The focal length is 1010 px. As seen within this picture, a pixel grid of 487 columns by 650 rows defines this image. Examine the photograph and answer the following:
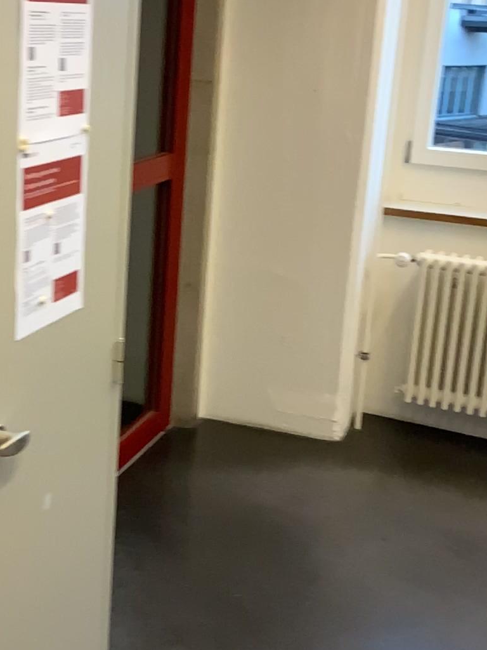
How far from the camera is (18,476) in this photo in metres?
1.59

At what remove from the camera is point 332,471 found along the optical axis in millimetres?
3776

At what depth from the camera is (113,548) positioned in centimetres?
309

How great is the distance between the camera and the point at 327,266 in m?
3.81

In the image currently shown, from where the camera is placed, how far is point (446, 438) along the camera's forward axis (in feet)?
13.6

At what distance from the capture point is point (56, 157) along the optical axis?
153cm

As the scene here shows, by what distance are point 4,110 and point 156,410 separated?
2.62 m

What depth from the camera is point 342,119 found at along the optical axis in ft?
12.0

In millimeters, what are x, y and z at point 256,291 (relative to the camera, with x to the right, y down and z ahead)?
(49, -132, 3921)

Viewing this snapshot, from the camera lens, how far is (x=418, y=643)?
279 centimetres

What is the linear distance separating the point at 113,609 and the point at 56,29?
5.83 ft

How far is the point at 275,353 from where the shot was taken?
3969 millimetres

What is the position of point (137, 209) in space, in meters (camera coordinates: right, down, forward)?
(-0.39, -0.42, 3.70)

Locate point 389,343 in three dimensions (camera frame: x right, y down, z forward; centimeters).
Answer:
(58, 7, 410)

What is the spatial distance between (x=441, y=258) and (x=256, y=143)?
84cm
